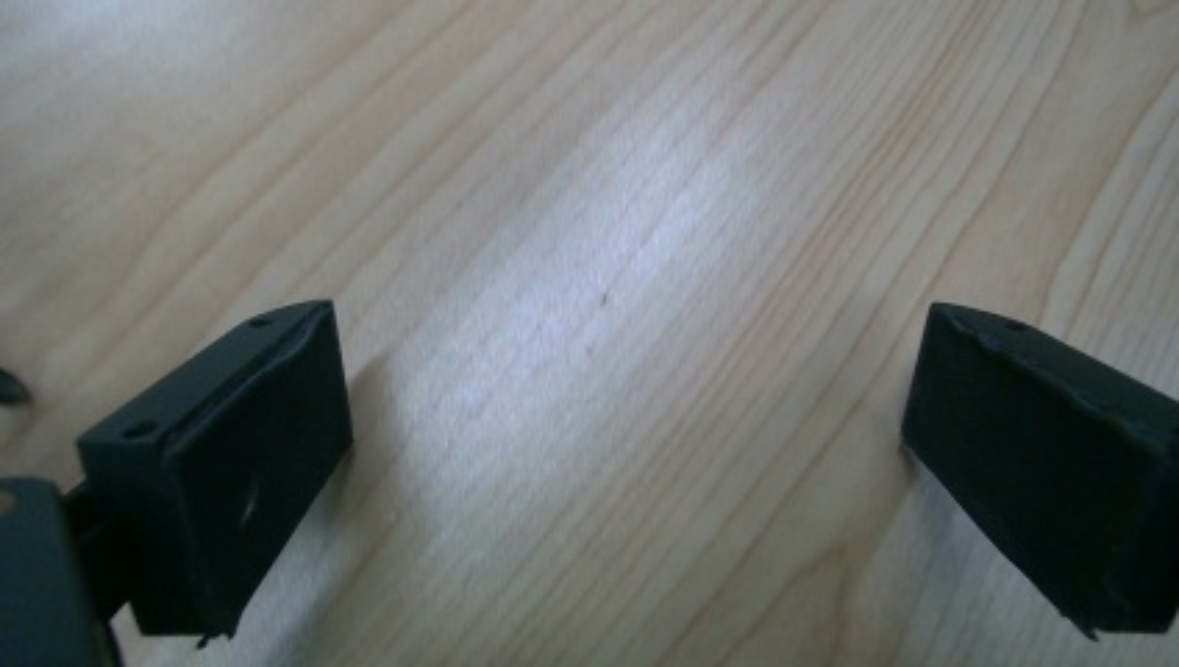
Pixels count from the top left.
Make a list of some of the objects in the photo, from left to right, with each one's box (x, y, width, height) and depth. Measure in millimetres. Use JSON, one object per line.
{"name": "black object", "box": [0, 303, 353, 361], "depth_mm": 63}
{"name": "black object", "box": [0, 370, 31, 36], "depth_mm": 98}
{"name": "black object", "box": [904, 303, 275, 336], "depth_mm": 68}

